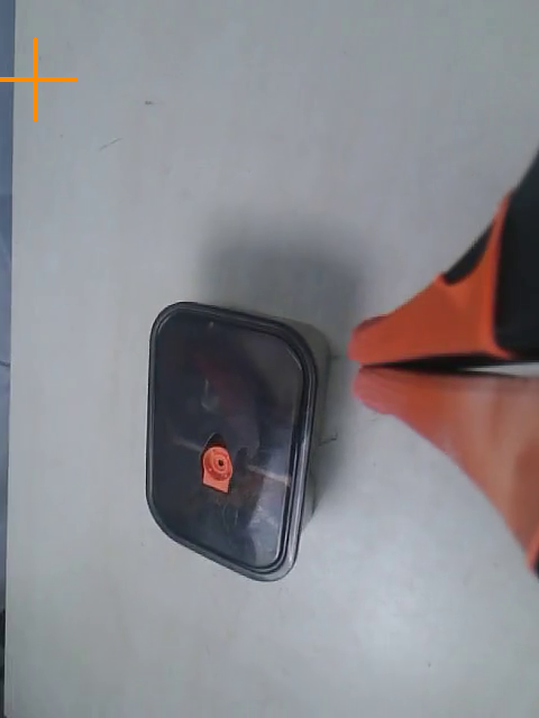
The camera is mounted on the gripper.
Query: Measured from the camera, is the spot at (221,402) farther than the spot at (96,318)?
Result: no
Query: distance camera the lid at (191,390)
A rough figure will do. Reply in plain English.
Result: It's roughly 17 inches from the lens.
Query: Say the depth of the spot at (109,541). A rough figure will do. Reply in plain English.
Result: Close to 25 inches.
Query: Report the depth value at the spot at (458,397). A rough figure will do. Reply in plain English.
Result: It's roughly 3 inches from the lens.
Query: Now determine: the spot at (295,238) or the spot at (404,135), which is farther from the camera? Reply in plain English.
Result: The more distant is the spot at (295,238).
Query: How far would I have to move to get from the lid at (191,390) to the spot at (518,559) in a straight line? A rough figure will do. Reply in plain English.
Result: About 11 inches.
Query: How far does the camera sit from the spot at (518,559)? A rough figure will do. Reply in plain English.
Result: 16 inches.
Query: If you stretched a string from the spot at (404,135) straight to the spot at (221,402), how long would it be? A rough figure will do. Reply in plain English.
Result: Best guess: 9 inches.
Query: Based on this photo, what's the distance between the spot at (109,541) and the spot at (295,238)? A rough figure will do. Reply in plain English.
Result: The distance is about 16 inches.
